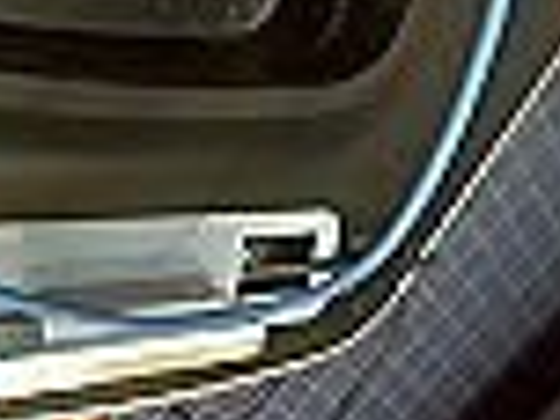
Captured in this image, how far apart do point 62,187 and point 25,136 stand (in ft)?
0.076

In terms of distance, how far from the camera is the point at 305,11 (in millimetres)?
292

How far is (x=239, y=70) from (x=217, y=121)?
21 mm

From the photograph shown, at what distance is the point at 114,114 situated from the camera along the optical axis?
0.204 m

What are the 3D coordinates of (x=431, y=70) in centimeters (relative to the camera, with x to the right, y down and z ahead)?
(6.3, -6.0, 30.7)

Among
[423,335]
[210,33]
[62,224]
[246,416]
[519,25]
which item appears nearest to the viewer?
[62,224]

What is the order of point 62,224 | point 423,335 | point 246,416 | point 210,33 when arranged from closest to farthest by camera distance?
point 62,224, point 210,33, point 246,416, point 423,335

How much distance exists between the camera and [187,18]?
281 millimetres

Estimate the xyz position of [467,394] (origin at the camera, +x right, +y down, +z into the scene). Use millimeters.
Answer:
(291, 293, 1088)

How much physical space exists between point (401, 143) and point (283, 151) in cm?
6.4

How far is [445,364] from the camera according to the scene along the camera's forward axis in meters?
1.027

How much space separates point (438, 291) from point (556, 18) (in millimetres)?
641

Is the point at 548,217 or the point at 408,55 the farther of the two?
the point at 548,217

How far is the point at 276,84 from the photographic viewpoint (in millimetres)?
242

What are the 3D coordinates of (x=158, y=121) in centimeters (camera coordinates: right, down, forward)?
(-4.4, -3.2, 23.6)

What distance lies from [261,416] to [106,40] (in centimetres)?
67.9

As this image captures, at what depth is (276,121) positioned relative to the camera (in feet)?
0.877

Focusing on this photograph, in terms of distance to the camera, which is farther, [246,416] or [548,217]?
[548,217]

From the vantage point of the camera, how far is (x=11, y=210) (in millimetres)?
216

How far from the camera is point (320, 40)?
0.284 metres

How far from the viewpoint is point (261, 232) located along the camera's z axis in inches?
11.04

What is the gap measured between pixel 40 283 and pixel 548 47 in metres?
0.270

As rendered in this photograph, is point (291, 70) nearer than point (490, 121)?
Yes
